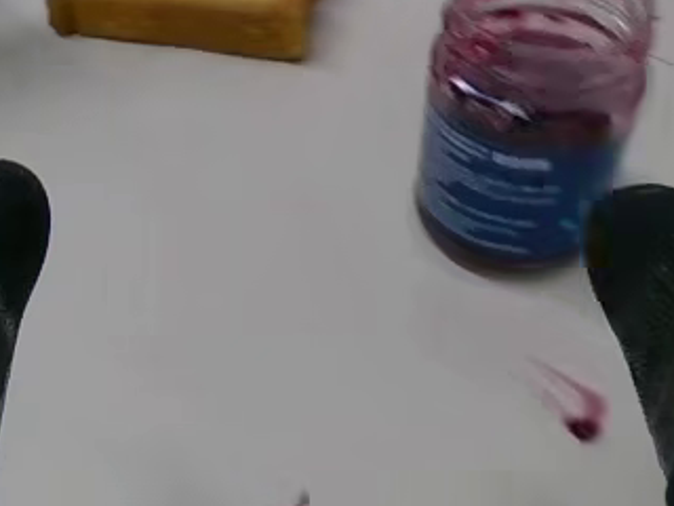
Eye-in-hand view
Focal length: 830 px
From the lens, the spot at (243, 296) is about 0.251 meters away.
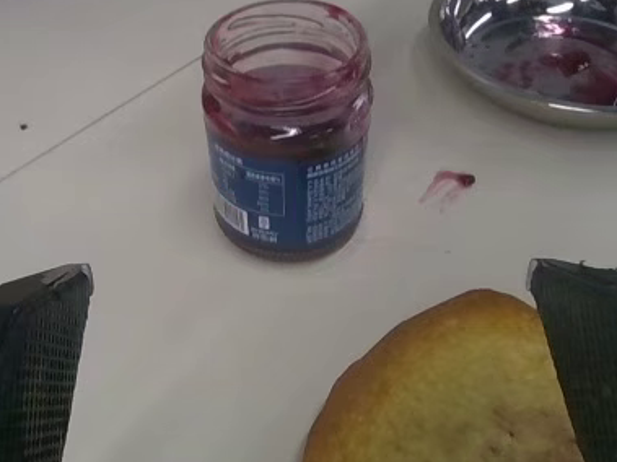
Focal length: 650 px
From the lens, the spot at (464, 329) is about 0.199 meters away.
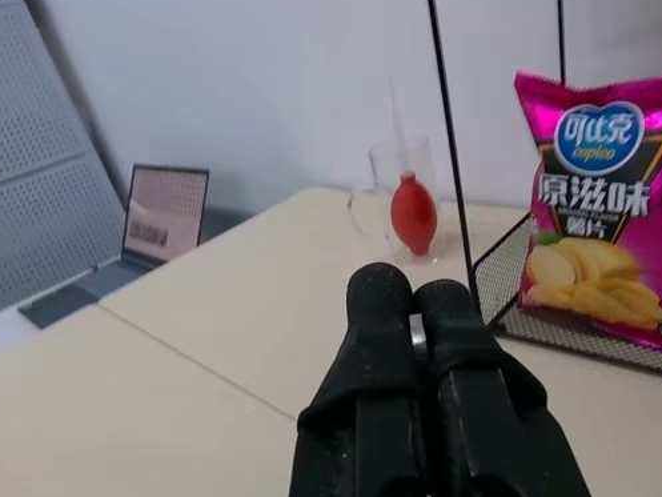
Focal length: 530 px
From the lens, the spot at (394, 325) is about 0.083 meters away.
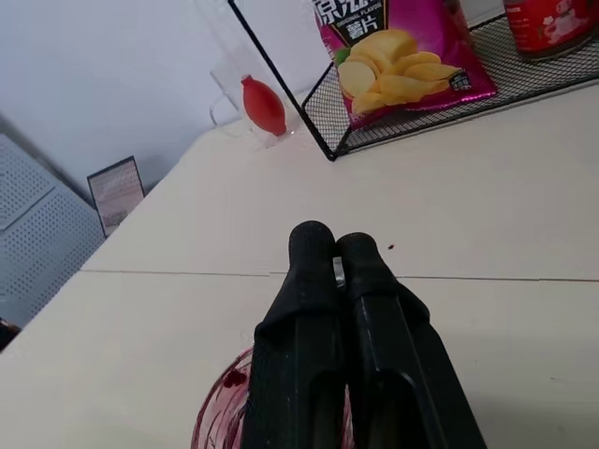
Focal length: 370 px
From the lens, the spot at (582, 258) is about 0.172 meters away.
